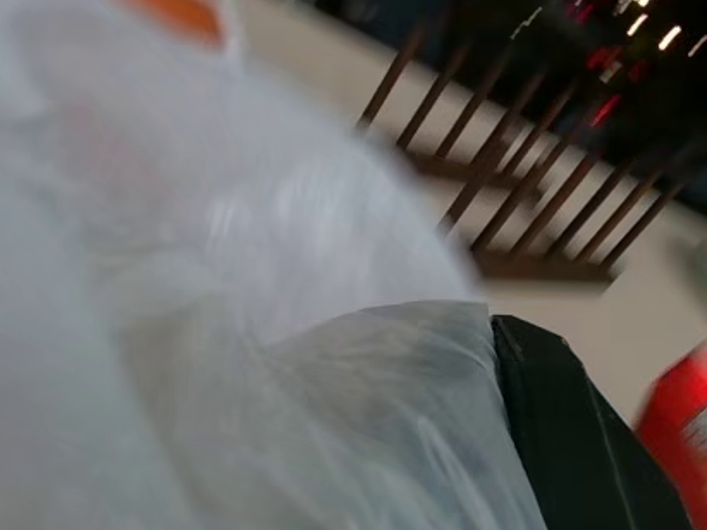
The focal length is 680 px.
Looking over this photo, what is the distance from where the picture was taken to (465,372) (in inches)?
2.88

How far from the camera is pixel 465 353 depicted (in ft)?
0.251

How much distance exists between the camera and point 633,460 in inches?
2.43

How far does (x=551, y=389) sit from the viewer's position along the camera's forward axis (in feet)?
0.220

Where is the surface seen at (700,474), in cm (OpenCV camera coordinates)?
(11.3, 6.8, 20.6)

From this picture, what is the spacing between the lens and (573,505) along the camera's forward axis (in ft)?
0.192

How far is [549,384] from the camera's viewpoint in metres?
0.068

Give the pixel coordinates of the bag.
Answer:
[126,398]

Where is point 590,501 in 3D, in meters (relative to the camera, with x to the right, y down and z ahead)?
(0.021, 0.021, 0.058)

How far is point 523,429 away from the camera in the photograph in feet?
0.210

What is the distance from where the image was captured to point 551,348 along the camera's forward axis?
7.5 centimetres
